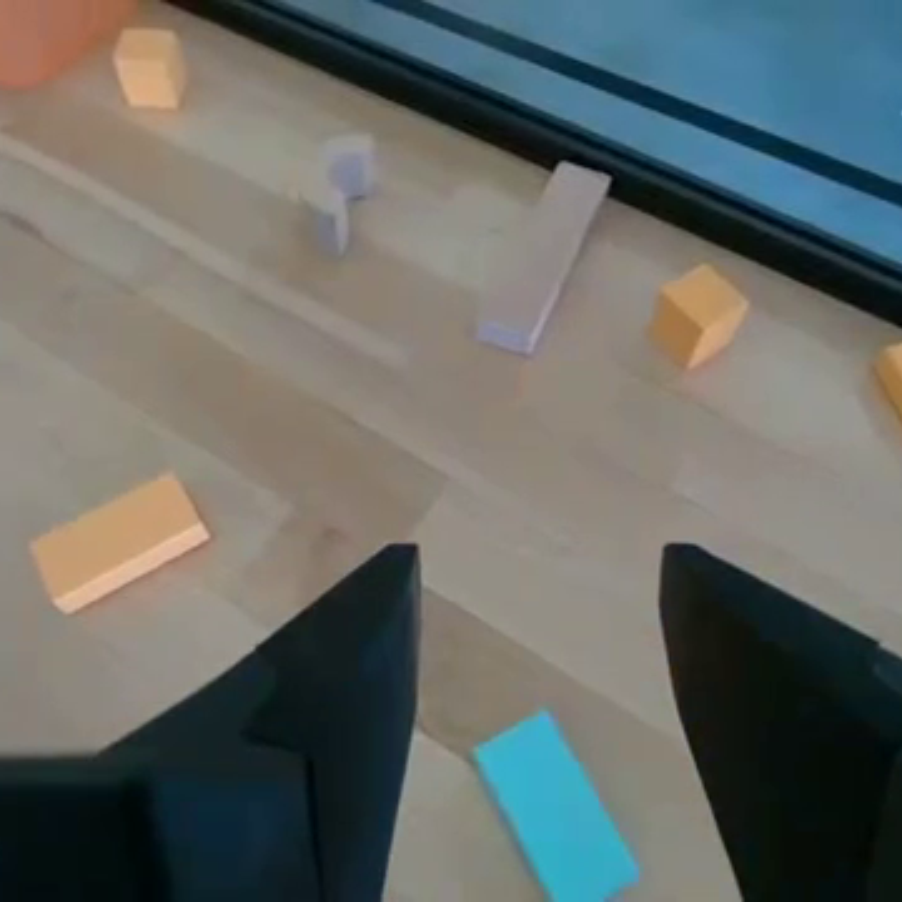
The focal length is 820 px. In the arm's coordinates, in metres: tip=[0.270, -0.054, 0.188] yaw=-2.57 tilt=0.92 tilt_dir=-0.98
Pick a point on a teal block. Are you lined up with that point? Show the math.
Teal block: at (554, 803)
Where the gripper would land if lowered straight down: (515, 810)
Error right in the picture ≈ 0.013 m
Error up in the picture ≈ 0.002 m
Picture right, in the arm's axes = (cos(yaw), sin(yaw)) = (cos(-2.57), sin(-2.57)) = (-0.841, -0.541)
Picture up, in the arm's axes = (-sin(yaw), cos(yaw)) = (0.541, -0.841)
Move = error right × picture right + error up × picture up = 0.013 × (-0.841, -0.541) + 0.002 × (0.541, -0.841) = (-0.010, -0.009) m
New position = tip + move = (0.270, -0.054) + (-0.010, -0.009) = (0.260, -0.063) m
Distance to move = √((-0.010)² + (-0.009)²) = 0.013 m
Lined up (within 0.02 m)? 0.013 < 0.02, so yes
